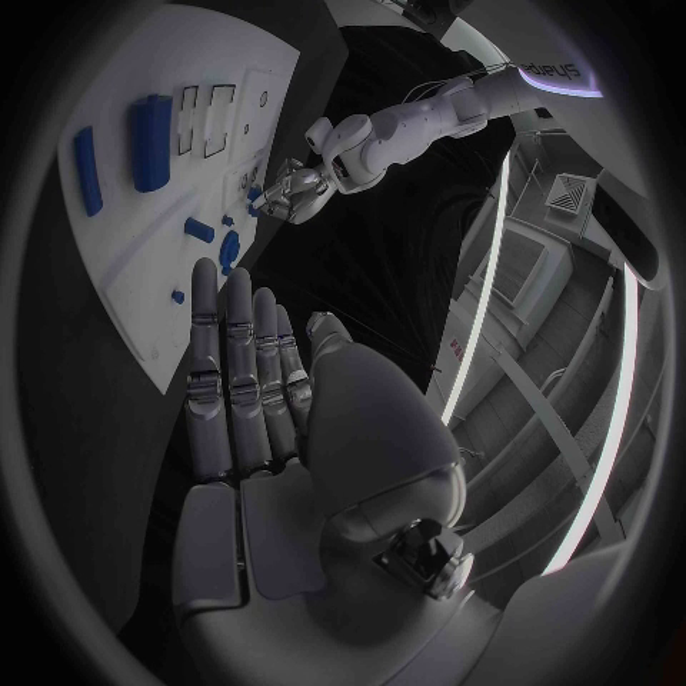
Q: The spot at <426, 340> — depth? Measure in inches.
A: 48.8
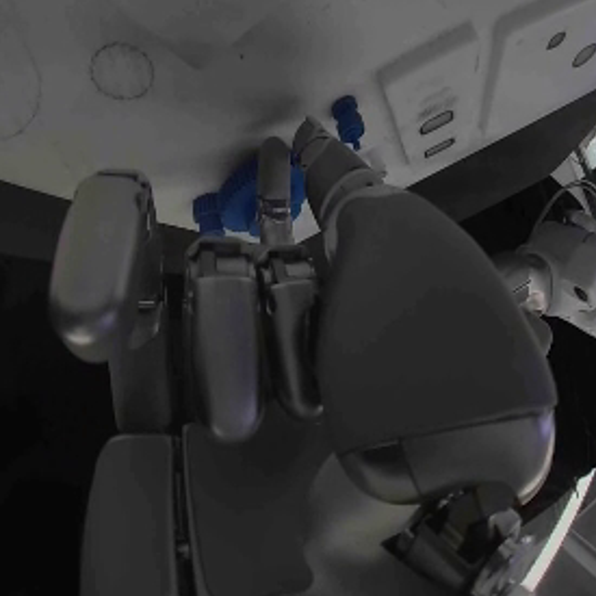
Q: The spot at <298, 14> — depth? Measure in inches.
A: 3.1
